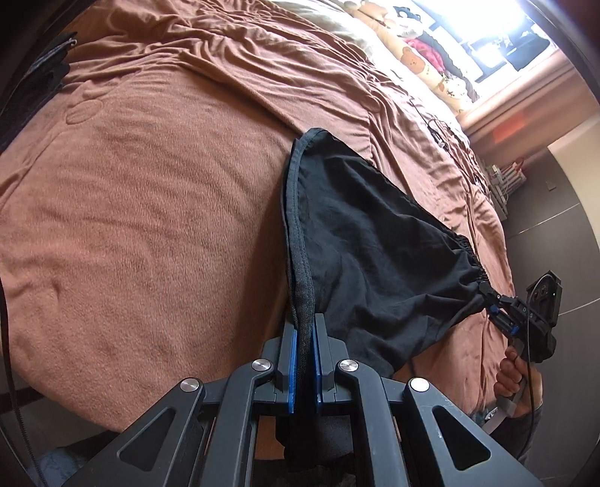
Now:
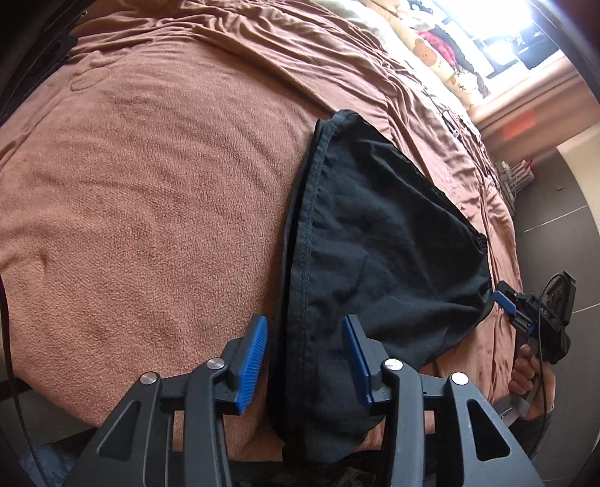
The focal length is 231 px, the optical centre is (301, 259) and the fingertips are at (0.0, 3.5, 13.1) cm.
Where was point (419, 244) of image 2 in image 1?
[392, 250]
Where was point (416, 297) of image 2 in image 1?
[394, 300]
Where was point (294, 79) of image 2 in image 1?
[272, 108]
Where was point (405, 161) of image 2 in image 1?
[375, 172]
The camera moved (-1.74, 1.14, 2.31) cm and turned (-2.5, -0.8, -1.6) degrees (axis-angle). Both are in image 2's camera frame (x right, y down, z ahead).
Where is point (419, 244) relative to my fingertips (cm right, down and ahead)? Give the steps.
In image 1: (392, 250)
Lens distortion: too large to triangulate
Depth ≈ 19.8 cm
Right of the camera ≈ 11.2 cm
Down from the camera ≈ -1.4 cm
From the fingertips = (right, down, depth) - fingertips = (11.2, -1.4, 19.8) - (0.0, 3.5, 13.1) = (11.2, -4.9, 6.7) cm
If I closed now, would that point be between the fingertips? no
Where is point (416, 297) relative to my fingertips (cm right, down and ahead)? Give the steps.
In image 1: (394, 300)
Lens distortion: too large to triangulate
Depth ≈ 18.4 cm
Right of the camera ≈ 10.2 cm
Down from the camera ≈ 3.4 cm
From the fingertips = (right, down, depth) - fingertips = (10.2, 3.4, 18.4) - (0.0, 3.5, 13.1) = (10.2, -0.1, 5.3) cm
If I closed now, would that point be between the fingertips? no
